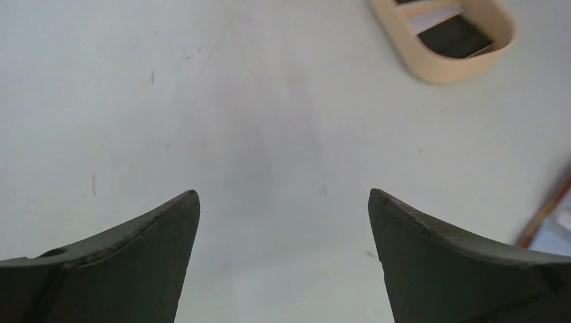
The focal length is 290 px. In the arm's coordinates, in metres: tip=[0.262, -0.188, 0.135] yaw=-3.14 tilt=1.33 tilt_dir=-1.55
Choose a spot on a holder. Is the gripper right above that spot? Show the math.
Holder: pixel (549, 215)
Going straight down, the gripper lands at: (294, 241)
Offset right in the picture ≈ 0.221 m
Offset up in the picture ≈ 0.017 m
Picture right, in the arm's axes = (cos(yaw), sin(yaw)) = (cos(-3.14), sin(-3.14)) = (-1.000, -0.002)
Picture up, in the arm's axes = (-sin(yaw), cos(yaw)) = (0.002, -1.000)
Move = offset right * picture right + offset up * picture up = 0.221 * (-1.000, -0.002) + 0.017 * (0.002, -1.000) = (-0.221, -0.017) m
Target = tip + move = (0.262, -0.188) + (-0.221, -0.017) = (0.041, -0.205) m
Length of the move = sqrt((-0.221)^2 + (-0.017)^2) = 0.222 m
Lined up (within 0.02 m)? 0.222 >= 0.02, so no
